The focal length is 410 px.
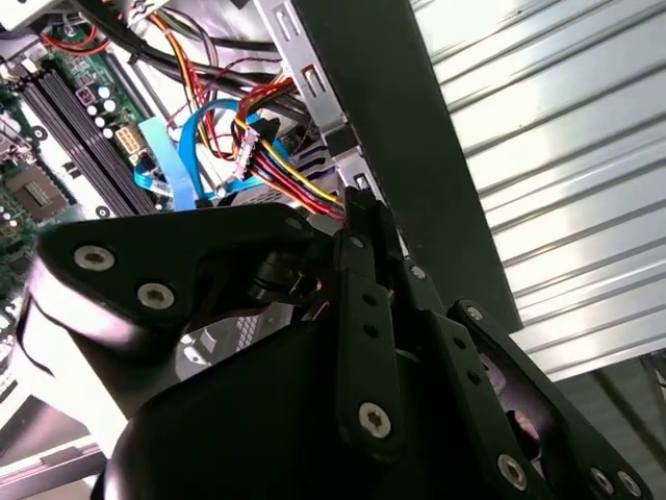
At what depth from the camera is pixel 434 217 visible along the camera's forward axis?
0.180 m

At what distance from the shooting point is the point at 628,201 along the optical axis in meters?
0.361

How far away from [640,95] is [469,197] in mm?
251

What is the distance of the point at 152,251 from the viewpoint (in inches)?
3.17

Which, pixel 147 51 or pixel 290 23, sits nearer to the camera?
pixel 290 23

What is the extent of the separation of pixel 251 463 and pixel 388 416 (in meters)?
0.023

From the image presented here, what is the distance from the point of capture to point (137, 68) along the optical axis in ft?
1.003

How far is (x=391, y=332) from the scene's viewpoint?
0.087m

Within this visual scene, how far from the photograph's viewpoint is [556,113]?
32.5 centimetres

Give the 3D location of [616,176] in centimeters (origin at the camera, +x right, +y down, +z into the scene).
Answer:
(24.5, -6.1, 35.0)

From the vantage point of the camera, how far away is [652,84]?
313 millimetres

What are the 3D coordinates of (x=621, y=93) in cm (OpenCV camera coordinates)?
(22.6, -12.0, 31.7)

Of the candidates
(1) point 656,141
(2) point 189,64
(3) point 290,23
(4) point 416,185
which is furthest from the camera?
(1) point 656,141

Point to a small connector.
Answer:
[247, 157]

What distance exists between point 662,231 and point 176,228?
0.441m

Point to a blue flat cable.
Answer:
[194, 157]

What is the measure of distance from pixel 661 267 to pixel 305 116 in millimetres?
372

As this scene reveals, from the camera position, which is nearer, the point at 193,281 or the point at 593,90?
the point at 193,281

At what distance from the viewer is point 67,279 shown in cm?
6.7
